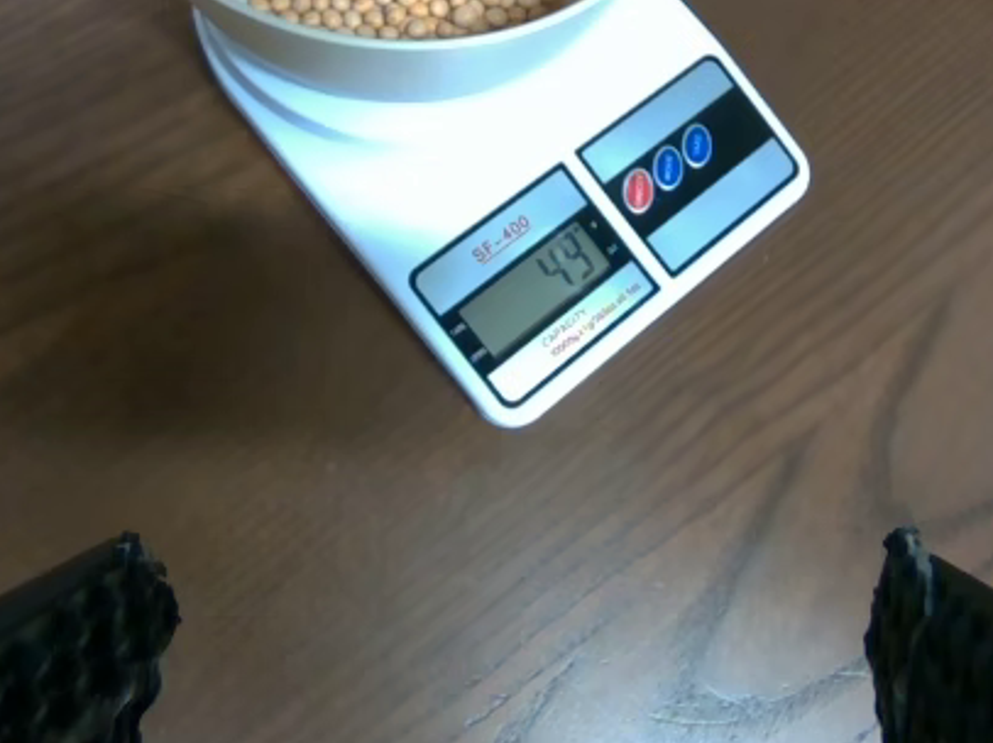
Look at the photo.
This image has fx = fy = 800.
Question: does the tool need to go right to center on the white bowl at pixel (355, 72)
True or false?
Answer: False

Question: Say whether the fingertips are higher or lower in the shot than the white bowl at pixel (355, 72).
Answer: Lower

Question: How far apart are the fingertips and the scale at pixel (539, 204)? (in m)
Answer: 0.188 m

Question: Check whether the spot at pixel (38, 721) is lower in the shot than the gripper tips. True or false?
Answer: True

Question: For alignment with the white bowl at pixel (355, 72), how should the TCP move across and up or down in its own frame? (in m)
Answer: 0.043 m left, 0.038 m up

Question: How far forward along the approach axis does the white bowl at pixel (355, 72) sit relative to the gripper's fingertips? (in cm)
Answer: 13.7 cm

